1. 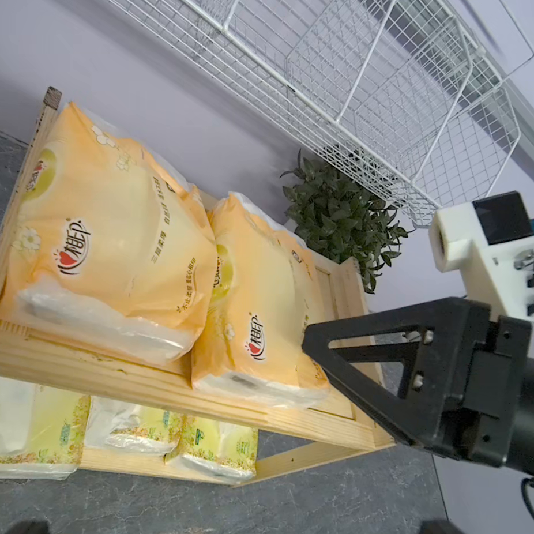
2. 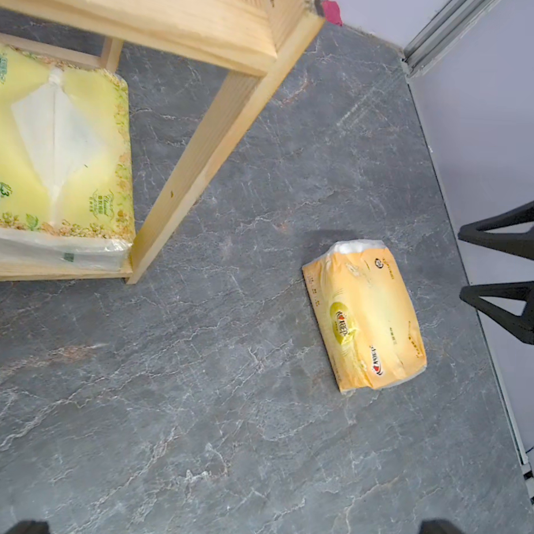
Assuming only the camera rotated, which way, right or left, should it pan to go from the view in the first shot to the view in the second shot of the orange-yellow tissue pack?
Left

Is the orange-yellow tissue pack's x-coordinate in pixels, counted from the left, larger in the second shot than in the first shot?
Yes

